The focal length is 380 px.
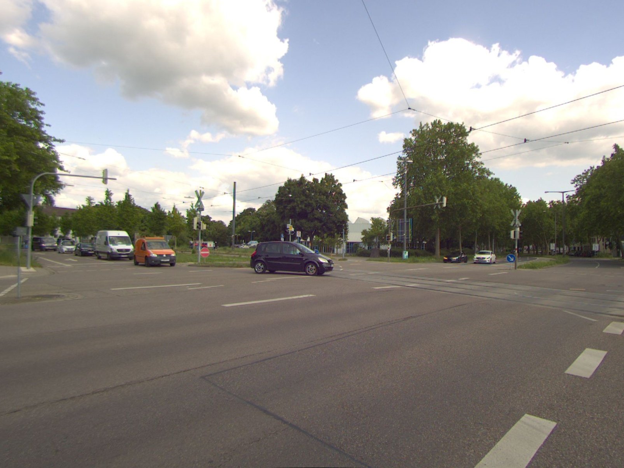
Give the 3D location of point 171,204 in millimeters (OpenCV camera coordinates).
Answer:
(-20034, -3974, 55073)

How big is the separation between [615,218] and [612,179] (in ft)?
72.6

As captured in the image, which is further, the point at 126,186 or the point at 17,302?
the point at 126,186

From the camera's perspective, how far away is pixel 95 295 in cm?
961

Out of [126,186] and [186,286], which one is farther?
[126,186]

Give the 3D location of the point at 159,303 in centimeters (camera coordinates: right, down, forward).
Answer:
(-339, 150, 865)

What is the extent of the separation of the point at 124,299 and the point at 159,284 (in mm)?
3068

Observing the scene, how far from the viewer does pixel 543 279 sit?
1636cm

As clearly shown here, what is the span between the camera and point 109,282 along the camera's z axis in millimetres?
12863

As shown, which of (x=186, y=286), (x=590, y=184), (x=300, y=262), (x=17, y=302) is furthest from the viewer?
(x=590, y=184)

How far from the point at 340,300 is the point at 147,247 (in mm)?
19071

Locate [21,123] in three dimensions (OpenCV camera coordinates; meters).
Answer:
(-21.63, -7.93, 29.19)

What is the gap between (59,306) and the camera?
8067 millimetres

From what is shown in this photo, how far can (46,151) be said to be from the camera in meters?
30.4

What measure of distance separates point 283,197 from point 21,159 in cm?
3505

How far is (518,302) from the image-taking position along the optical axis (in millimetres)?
9906

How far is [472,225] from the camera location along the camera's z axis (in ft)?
215

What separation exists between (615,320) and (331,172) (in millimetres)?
59070

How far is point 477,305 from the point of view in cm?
885

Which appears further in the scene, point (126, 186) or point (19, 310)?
point (126, 186)

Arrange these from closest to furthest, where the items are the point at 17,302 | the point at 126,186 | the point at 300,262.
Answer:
the point at 17,302 < the point at 300,262 < the point at 126,186

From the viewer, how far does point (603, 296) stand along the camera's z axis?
11.3 metres

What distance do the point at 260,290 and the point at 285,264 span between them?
7700 mm
